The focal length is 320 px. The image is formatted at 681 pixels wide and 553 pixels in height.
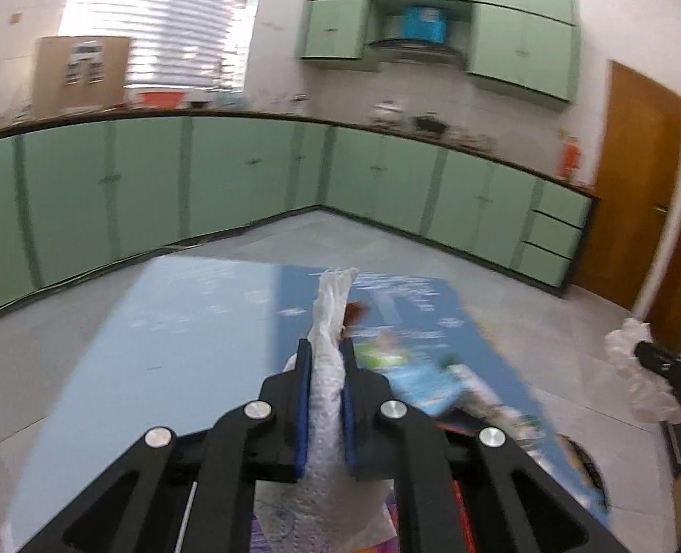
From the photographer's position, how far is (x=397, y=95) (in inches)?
101.93

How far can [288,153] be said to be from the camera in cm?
213.0

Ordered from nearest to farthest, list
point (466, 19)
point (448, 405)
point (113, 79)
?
1. point (448, 405)
2. point (113, 79)
3. point (466, 19)

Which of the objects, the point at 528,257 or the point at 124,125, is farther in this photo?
the point at 528,257

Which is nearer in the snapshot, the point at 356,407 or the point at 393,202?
the point at 356,407

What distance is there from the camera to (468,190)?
2.088 m

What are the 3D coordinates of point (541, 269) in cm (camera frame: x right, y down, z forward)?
(144.2, -4.7, 197.6)

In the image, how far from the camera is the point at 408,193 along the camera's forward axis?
233.4 centimetres

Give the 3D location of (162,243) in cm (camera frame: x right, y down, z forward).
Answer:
(-94.9, -17.4, 152.3)

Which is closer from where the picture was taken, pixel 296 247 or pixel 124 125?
pixel 124 125

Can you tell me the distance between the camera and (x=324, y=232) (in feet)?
7.439

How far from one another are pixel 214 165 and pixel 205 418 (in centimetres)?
166.9

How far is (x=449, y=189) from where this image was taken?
2.156 metres

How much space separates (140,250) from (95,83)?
2.996 feet

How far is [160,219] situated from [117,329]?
1355mm

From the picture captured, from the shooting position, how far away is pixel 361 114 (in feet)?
9.253

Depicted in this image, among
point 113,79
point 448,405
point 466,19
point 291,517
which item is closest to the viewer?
point 291,517

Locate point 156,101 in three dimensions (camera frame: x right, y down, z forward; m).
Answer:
(-0.903, -0.868, 1.223)

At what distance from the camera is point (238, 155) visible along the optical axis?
1746 mm

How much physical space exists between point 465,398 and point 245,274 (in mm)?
374

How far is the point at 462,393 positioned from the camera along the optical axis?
0.926ft

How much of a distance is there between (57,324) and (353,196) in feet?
7.390

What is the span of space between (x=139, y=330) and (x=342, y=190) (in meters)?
2.424
